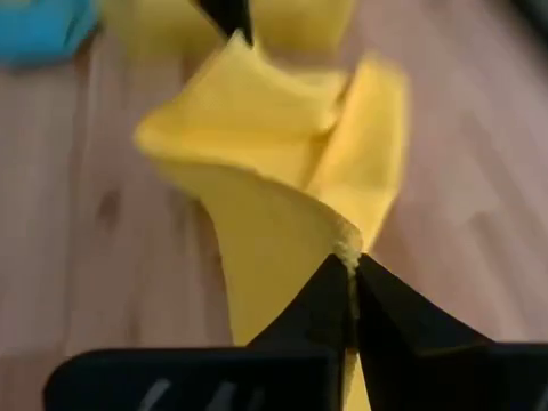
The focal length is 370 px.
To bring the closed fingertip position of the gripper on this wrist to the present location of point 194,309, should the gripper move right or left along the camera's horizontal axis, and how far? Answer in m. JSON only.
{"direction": "left", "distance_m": 0.078}

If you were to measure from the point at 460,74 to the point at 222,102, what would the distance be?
26.3 cm

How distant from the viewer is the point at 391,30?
0.421 metres

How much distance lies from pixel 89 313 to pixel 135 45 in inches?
10.51

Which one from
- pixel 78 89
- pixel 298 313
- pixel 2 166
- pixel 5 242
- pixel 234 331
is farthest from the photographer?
pixel 78 89

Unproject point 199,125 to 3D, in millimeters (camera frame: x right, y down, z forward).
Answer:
(-58, -64, 304)

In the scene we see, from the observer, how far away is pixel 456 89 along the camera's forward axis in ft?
1.223

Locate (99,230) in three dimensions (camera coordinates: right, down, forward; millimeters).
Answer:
(-133, 19, 304)

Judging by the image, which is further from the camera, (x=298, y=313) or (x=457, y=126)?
(x=457, y=126)

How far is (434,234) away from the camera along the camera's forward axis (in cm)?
29.3

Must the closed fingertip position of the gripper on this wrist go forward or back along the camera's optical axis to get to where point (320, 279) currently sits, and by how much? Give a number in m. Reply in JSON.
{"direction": "back", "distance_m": 0.021}

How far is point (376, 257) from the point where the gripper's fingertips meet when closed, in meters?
0.189

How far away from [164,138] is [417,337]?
27.3 cm

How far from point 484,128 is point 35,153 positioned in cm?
41.1

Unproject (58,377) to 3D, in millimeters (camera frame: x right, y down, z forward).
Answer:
(-21, 17, 38)

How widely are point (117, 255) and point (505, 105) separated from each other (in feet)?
1.277

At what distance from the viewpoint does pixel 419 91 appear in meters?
0.372

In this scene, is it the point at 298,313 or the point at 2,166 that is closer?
the point at 298,313

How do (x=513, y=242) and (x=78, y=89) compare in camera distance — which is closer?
(x=513, y=242)

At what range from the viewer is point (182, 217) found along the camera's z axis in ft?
1.008

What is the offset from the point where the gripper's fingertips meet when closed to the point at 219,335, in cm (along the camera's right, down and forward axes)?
(-6.0, 7.1, 15.4)

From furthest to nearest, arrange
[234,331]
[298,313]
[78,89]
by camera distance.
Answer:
[78,89]
[234,331]
[298,313]

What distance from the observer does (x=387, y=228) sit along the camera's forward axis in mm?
297

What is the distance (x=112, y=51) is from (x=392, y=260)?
0.350 m

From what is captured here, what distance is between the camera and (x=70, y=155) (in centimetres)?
33.9

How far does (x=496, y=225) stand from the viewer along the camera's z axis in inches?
11.61

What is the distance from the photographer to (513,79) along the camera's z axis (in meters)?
0.379
